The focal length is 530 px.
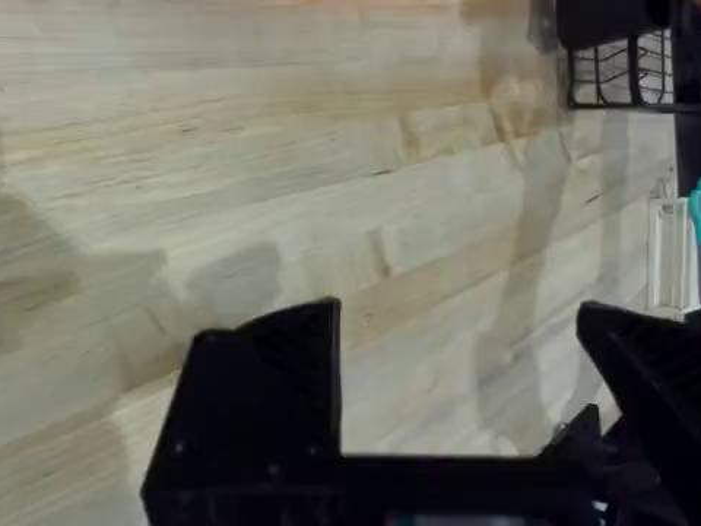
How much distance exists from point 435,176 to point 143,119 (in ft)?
0.91

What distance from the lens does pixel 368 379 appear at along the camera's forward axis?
0.46m

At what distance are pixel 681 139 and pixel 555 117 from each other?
46.6 cm

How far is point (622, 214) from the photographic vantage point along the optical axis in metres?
0.81

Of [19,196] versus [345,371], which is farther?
[345,371]

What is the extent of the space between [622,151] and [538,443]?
445 mm

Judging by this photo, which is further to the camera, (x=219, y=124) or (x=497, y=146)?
(x=497, y=146)

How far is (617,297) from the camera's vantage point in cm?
80.1

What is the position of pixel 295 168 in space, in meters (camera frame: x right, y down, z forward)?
(-0.041, -0.071, 0.399)

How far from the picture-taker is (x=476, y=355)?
56.5cm

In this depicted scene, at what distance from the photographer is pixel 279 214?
39.0 cm

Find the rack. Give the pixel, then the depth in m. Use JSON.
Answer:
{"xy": [617, 73], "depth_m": 0.766}

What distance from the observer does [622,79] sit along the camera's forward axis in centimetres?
78.5

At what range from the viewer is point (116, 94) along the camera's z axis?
311 mm

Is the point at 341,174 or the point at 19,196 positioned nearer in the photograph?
the point at 19,196

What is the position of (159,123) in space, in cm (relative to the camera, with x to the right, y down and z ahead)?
(-11.8, -8.6, 32.8)

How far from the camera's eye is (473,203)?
0.55 metres

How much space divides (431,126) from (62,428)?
1.264 feet
